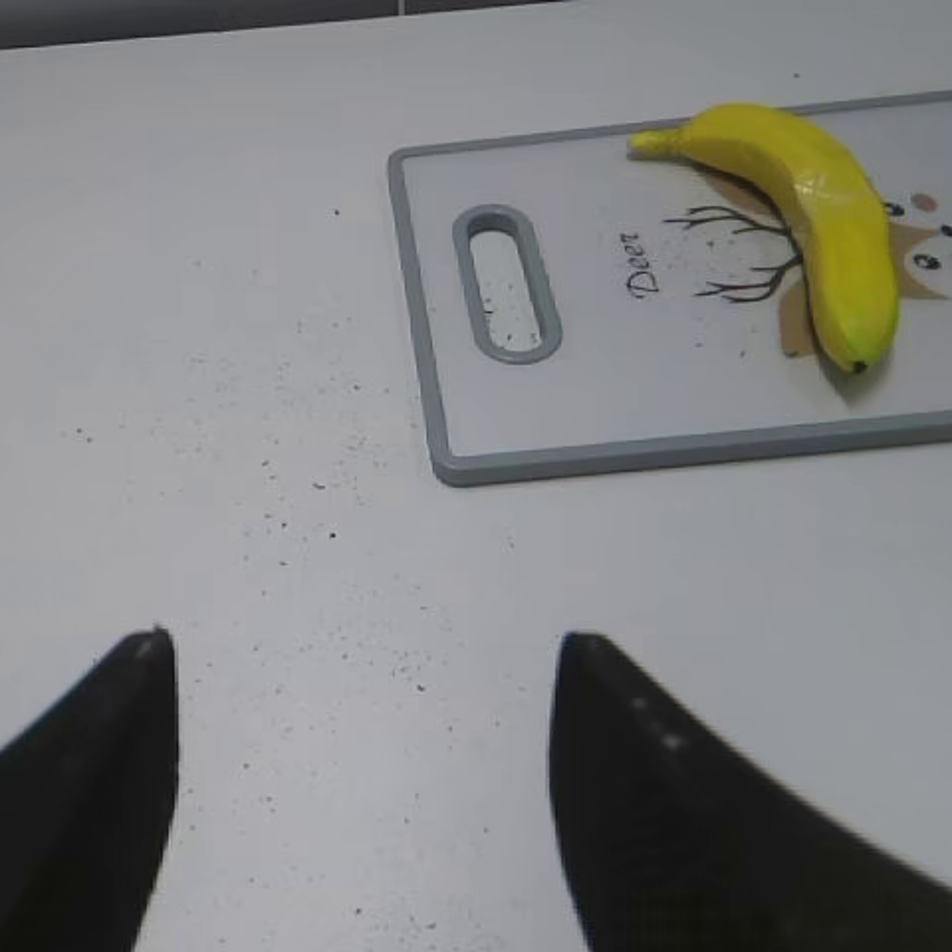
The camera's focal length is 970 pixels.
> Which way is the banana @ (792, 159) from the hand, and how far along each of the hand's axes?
Right by 20.5 cm, up by 3.6 cm and forward by 38.1 cm.
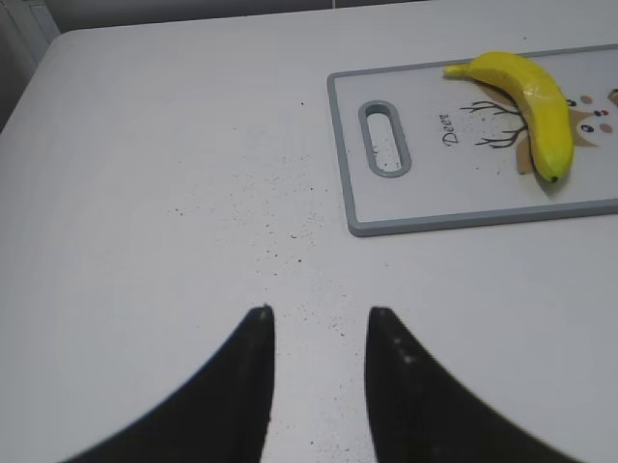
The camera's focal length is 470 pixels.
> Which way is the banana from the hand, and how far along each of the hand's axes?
Right by 20.7 cm, up by 2.1 cm and forward by 35.9 cm.
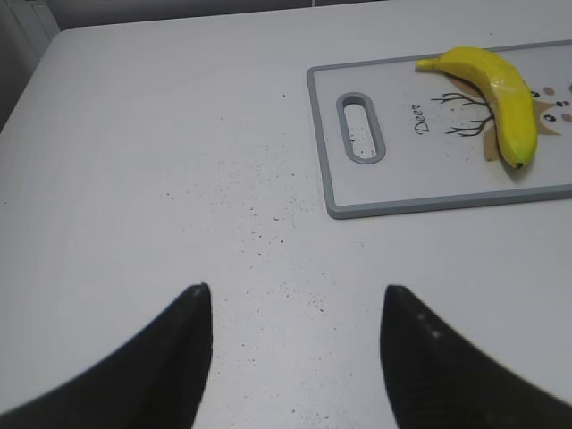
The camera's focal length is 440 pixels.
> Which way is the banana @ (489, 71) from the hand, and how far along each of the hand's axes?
Right by 20.5 cm, up by 3.6 cm and forward by 38.1 cm.
